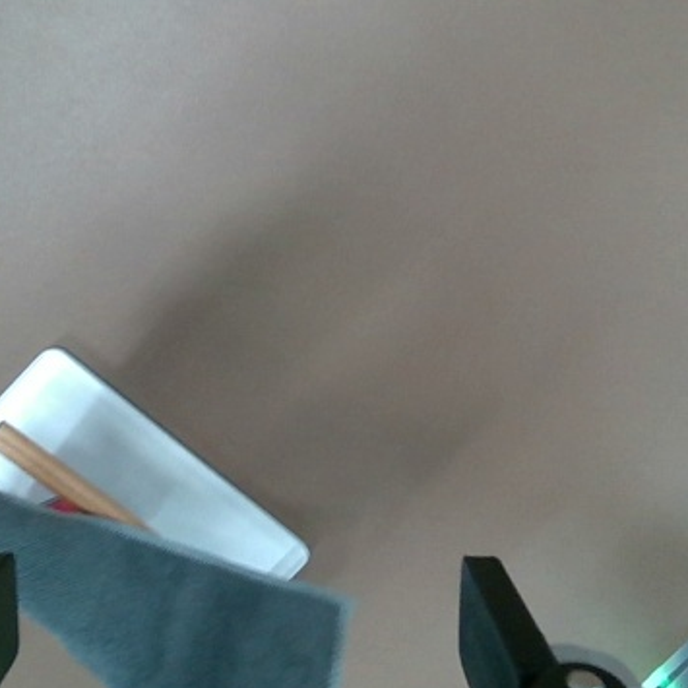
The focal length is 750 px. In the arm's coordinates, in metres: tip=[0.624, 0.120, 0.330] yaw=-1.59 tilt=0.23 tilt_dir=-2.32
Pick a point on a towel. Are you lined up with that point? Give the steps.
Towel: at (169, 646)
Going straight down, the gripper lands at: (185, 262)
Offset right in the image ≈ -0.019 m
Offset up in the image ≈ -0.094 m
Image right, in the arm's axes = (cos(yaw), sin(yaw)) = (cos(-1.59), sin(-1.59)) = (-0.019, -1.000)
Image up, in the arm's axes = (-sin(yaw), cos(yaw)) = (1.000, -0.019)
Move = offset right × image right + offset up × image up = -0.019 × (-0.019, -1.000) + (-0.094) × (1.000, -0.019) = (-0.094, 0.021) m
Goal = tip + move = (0.624, 0.120) + (-0.094, 0.021) = (0.530, 0.141) m
Distance to move = √((-0.094)² + 0.021²) = 0.096 m
Lined up (within 0.02 m)? 0.096 ≥ 0.02, so no
